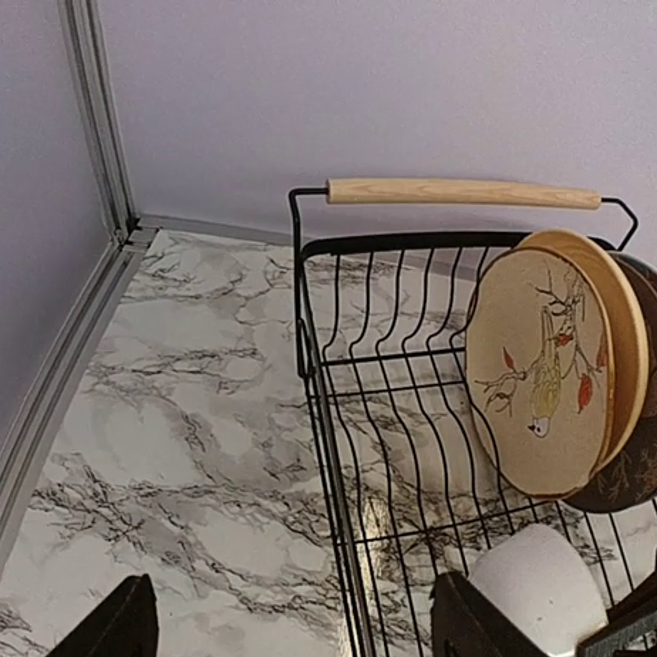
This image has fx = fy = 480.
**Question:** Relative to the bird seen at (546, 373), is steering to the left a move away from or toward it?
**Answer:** away from

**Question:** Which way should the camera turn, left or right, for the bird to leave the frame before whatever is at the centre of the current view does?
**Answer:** left

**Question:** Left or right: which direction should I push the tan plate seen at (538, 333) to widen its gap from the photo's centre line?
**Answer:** right

